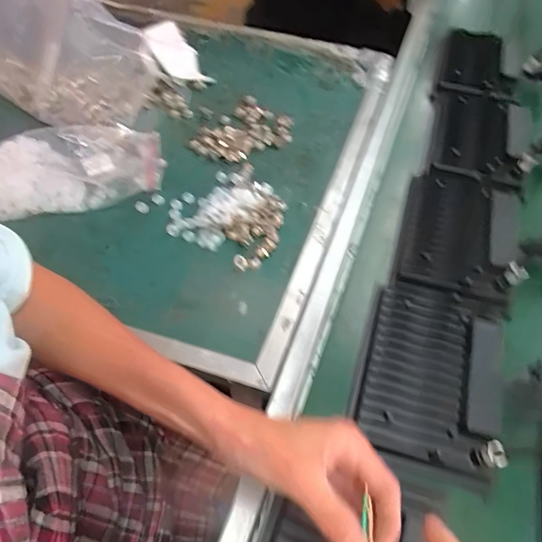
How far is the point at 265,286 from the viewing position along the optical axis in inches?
16.83

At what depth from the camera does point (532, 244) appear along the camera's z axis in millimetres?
458

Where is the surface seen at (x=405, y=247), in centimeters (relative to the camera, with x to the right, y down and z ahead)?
(14.9, -2.2, 46.4)

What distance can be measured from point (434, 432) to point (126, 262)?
0.343m

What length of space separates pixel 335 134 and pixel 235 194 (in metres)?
0.188

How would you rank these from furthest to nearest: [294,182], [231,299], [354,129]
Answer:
[354,129], [294,182], [231,299]

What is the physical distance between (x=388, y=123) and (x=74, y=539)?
0.622m

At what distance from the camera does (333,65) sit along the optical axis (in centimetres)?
71.8

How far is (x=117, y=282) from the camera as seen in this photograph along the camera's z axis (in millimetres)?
430

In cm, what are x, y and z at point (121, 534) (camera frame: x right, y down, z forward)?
(-13.9, 24.4, 35.0)

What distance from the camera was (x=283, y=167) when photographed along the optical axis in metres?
0.554

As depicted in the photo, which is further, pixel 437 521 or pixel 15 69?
pixel 15 69

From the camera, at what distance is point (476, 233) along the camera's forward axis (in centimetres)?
45.4

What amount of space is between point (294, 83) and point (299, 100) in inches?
1.61

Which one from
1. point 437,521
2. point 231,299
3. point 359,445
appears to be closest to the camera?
point 437,521

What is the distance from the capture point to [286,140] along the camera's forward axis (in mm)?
588

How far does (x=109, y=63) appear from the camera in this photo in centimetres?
60.6

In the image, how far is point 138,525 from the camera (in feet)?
1.165

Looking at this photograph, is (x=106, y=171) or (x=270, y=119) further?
(x=270, y=119)

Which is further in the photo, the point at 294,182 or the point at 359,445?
the point at 294,182

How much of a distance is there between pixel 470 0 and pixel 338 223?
0.877 metres

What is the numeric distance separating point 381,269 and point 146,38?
0.436m

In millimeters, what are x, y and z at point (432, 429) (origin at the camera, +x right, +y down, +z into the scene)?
(136, 133, 325)
